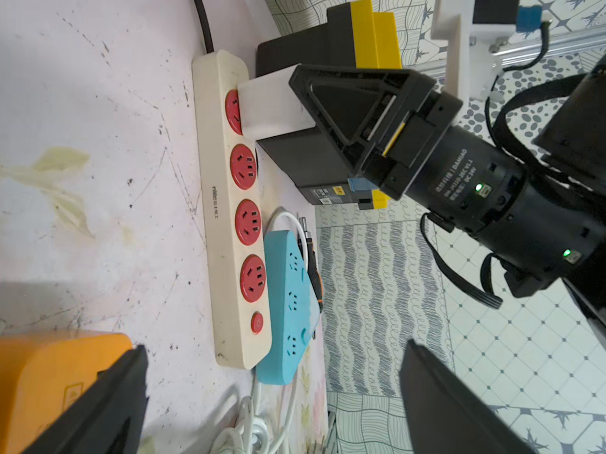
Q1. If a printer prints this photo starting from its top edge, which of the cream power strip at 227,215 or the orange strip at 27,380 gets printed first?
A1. the cream power strip

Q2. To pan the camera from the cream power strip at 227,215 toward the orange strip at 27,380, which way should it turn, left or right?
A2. left

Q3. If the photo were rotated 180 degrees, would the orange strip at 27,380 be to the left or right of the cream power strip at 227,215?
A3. right

